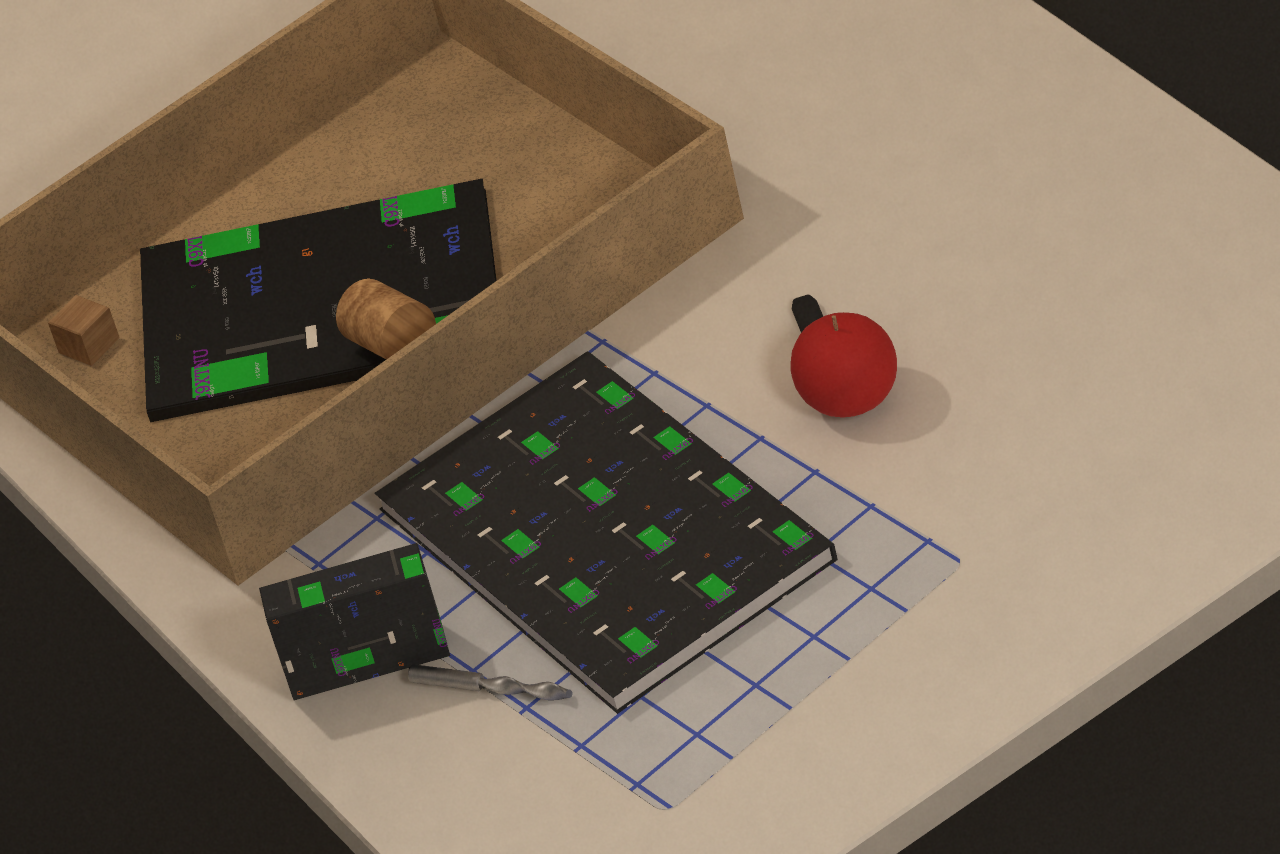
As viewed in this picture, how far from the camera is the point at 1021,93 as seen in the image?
3.01 meters

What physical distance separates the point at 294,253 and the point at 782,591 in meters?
0.45

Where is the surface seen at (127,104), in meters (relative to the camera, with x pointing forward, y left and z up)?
(3.160, 0.335, 0.211)

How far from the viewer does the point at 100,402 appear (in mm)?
2845

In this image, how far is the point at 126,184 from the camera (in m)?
3.03

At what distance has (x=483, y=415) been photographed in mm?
2887

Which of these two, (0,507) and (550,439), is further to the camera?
(0,507)

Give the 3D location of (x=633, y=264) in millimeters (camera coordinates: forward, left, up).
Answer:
(2923, 4, 98)

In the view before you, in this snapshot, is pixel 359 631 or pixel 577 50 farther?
pixel 577 50

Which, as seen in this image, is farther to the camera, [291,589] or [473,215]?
[473,215]

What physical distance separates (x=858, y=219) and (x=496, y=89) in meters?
0.28

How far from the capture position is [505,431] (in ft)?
9.36

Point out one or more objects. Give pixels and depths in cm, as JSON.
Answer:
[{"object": "book", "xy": [605, 530], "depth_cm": 277.9}]

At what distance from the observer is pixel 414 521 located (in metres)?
2.81

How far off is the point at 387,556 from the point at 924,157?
1.565ft

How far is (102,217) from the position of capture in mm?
3029

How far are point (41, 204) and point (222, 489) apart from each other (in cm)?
30.4

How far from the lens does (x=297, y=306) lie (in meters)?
2.97
